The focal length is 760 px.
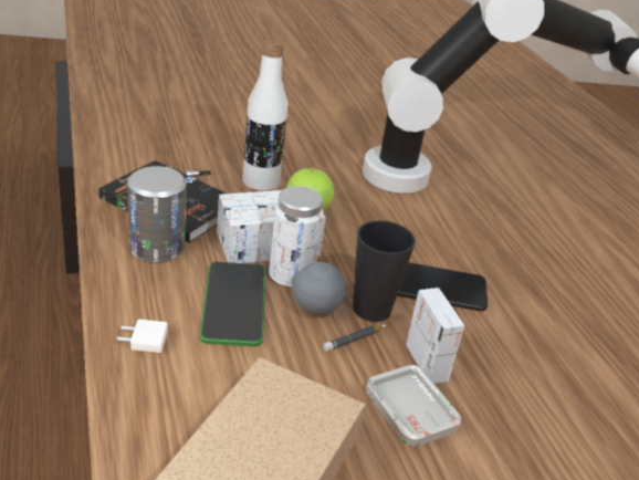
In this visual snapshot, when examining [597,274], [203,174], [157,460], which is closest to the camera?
[157,460]

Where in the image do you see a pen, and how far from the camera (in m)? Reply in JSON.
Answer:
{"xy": [351, 337], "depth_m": 0.923}

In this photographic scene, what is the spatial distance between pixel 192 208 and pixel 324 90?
0.554 meters

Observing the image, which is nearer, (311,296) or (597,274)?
(311,296)

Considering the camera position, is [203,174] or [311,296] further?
[203,174]

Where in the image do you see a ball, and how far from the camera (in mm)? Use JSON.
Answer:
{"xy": [318, 289], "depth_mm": 923}

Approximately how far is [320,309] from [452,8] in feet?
4.806

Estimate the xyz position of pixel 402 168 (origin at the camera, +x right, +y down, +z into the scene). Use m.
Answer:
(0.136, -0.116, 1.236)

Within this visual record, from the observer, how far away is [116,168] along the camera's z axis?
1201 millimetres

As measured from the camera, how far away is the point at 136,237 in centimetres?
99.3

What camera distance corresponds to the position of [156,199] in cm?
95.4

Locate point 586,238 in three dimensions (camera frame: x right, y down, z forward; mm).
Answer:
(422, -3, 1194)

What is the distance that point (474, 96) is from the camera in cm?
161.7

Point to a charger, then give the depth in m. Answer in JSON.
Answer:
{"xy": [147, 335], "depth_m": 0.875}

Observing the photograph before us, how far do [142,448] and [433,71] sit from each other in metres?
0.692

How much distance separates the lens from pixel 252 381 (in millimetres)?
791

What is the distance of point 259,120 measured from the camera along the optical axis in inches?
44.55

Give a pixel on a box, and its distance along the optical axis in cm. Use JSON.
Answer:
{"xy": [435, 334], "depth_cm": 85.9}

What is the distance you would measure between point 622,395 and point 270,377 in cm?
43.0

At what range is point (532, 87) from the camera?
5.579ft

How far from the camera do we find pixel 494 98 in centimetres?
162.0
